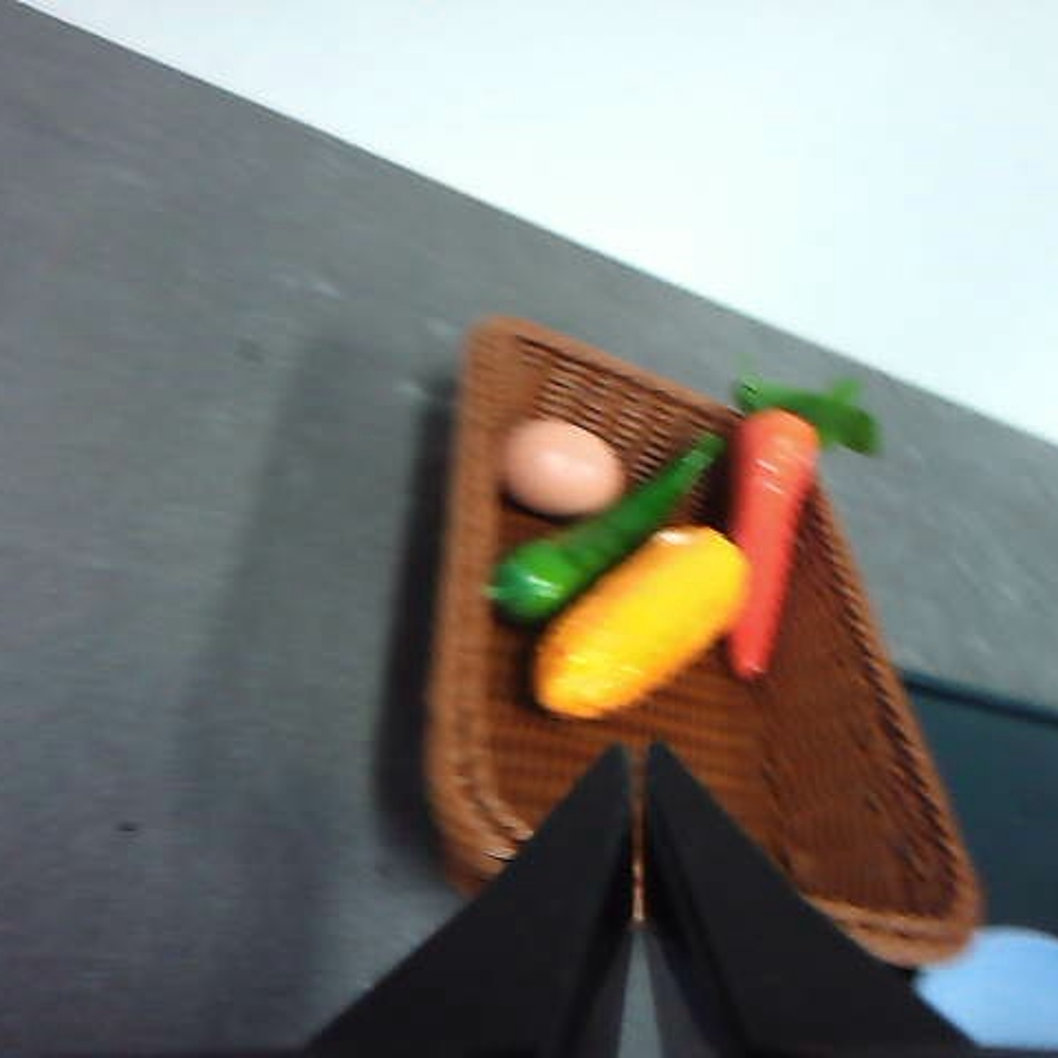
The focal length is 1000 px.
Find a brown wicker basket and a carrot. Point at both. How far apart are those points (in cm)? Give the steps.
Brown wicker basket: pixel (825, 761), depth ≈ 40.7 cm
Carrot: pixel (763, 532), depth ≈ 46.5 cm
Gap across the image ≈ 9.5 cm
Depth gap = 46.5 − 40.7 = 5.8 cm
Distance = √(gap across the image² + depth gap²) = √(9.5² + 5.8²) = 11.1 cm
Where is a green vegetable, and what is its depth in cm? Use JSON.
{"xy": [596, 541], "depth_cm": 42.1}
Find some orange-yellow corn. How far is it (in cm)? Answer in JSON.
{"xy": [640, 620], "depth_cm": 37.6}
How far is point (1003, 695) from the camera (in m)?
0.571
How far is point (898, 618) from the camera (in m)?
0.588
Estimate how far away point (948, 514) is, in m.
0.737
